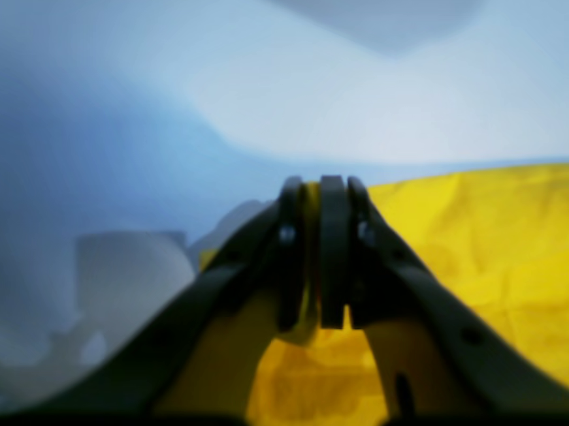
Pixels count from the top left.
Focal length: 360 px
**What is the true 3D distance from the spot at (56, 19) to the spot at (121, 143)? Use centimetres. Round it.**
That's roughly 6 centimeters.

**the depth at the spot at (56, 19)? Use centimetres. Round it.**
The depth is 16 centimeters.

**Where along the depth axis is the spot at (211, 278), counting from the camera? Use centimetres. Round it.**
It's roughly 8 centimeters from the lens.

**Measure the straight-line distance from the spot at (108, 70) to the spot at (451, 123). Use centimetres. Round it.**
It's about 15 centimeters.

